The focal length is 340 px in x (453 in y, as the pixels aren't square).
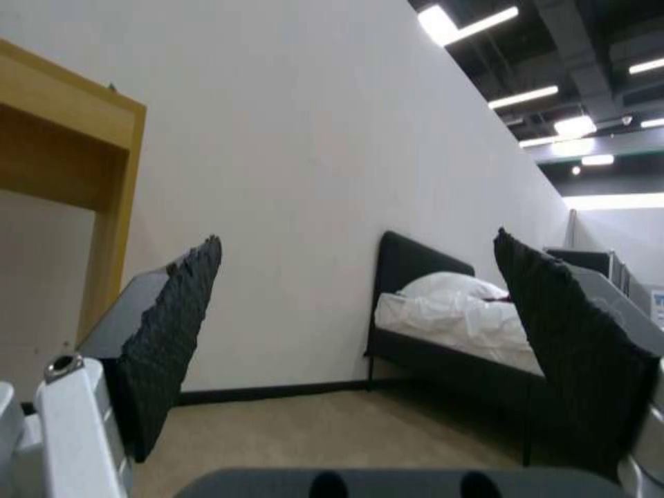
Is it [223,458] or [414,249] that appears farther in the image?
[414,249]

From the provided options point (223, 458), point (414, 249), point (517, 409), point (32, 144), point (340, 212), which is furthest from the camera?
point (414, 249)

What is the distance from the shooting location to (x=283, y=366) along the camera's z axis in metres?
1.786

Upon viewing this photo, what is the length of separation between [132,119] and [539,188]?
483.6 centimetres

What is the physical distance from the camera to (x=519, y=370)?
60.01 inches

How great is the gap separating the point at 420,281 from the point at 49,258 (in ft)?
6.455

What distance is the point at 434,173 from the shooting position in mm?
2672

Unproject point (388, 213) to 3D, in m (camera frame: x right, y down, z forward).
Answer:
(0.379, -0.190, 2.307)

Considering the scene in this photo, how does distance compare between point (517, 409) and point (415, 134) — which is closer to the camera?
point (517, 409)

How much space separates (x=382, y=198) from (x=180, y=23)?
137.8 centimetres

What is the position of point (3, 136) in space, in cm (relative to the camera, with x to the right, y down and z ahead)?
(-88.3, -22.9, 90.0)

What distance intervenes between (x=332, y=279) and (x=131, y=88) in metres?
1.204

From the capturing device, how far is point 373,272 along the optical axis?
7.318 feet

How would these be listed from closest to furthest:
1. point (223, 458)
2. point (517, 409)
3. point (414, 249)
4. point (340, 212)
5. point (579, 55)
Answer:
point (223, 458)
point (517, 409)
point (340, 212)
point (414, 249)
point (579, 55)

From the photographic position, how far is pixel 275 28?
1667 mm

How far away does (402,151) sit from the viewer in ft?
7.828

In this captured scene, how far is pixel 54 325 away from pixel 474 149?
3.133 meters

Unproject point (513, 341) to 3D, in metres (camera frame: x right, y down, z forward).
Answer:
(0.830, 0.314, 1.541)

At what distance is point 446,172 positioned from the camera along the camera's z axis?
2793mm

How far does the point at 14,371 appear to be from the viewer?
110.0cm

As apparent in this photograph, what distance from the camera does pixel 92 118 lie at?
820 mm

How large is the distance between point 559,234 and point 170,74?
5.661m
